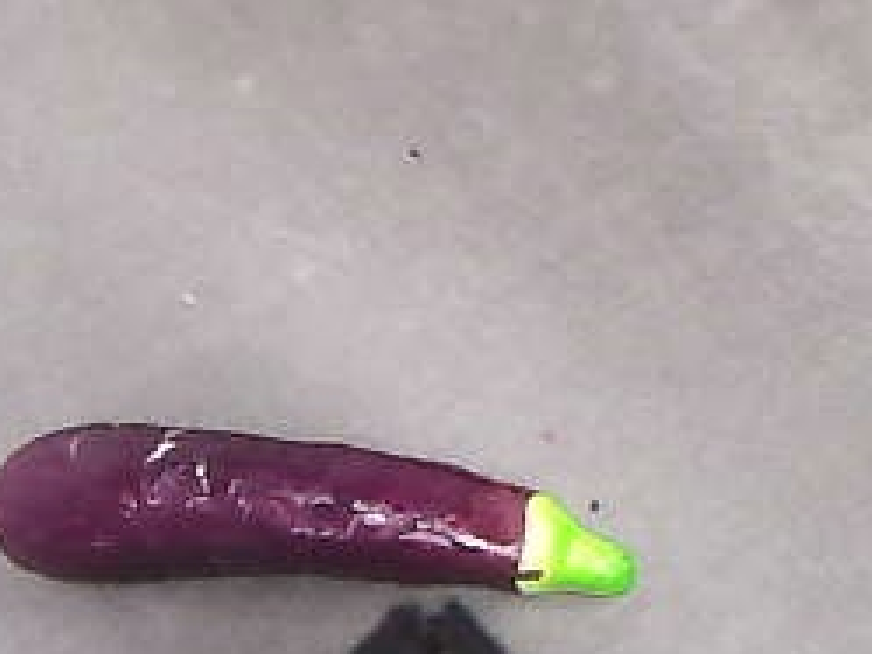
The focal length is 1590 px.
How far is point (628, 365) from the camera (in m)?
0.45
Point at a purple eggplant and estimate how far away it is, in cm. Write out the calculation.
Pixel: (295, 515)
Edge pixels: (312, 574), (316, 441)
Apparent size = √((316 - 312)² + (574 - 441)²) = 133 px
Real size ≈ 3.4 cm
Depth = focal length · real size / apparent size = 1590 · 3.4 / 133 = 40.6 cm
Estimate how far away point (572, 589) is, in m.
0.41
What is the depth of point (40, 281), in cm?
49.4
